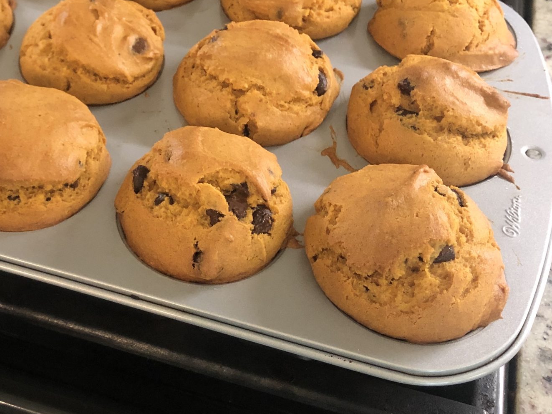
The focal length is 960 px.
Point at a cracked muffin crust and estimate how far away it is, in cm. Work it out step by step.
Pixel: (405, 253)
Endpoints: (317, 200), (501, 311)
Size in the image = √((501 - 317)² + (311 - 200)²) = 215 px
Physical size ≈ 7.8 cm
Distance = focal length · physical size / size in the image = 960 · 7.8 / 215 = 34.8 cm
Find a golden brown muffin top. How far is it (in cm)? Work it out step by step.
Pixel: (397, 224)
Endpoints: (316, 211), (492, 236)
Size in the image = √((492 - 316)² + (236 - 211)²) = 178 px
Physical size ≈ 6.5 cm
Distance = focal length · physical size / size in the image = 960 · 6.5 / 178 = 35.1 cm
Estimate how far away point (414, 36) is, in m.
0.443
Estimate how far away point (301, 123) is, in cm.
41.3
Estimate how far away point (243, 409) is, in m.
0.342
